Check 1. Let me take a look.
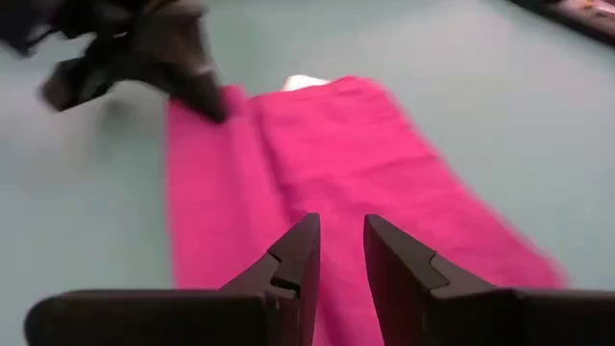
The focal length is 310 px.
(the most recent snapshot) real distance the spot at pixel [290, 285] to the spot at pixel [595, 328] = 1.8 inches
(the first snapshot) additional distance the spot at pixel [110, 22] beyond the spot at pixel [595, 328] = 6.5 inches
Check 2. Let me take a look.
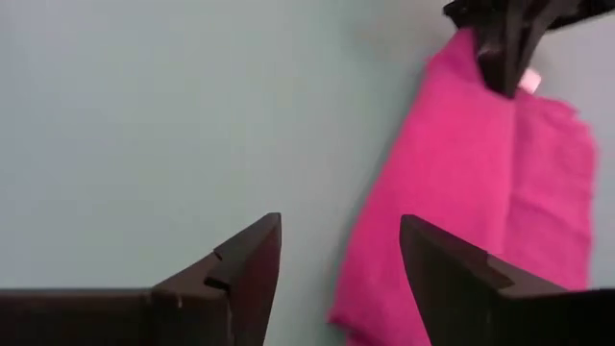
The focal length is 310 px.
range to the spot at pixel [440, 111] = 8.9 inches
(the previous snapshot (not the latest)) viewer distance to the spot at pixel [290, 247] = 3.1 inches
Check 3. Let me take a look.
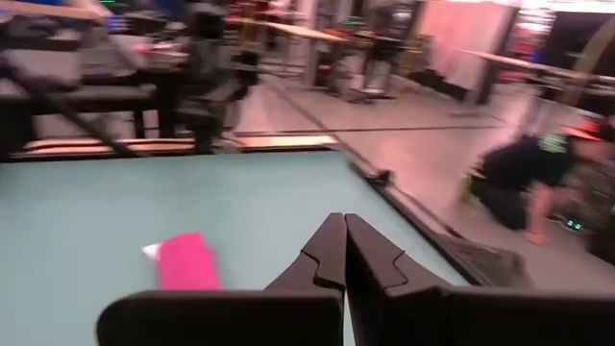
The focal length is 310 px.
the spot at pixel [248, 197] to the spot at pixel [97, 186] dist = 11.3 inches
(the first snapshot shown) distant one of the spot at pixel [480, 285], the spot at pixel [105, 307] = the spot at pixel [480, 285]
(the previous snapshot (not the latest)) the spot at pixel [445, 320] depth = 3.0 inches
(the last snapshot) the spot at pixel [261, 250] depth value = 20.6 inches
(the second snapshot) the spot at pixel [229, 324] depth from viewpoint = 2.4 inches
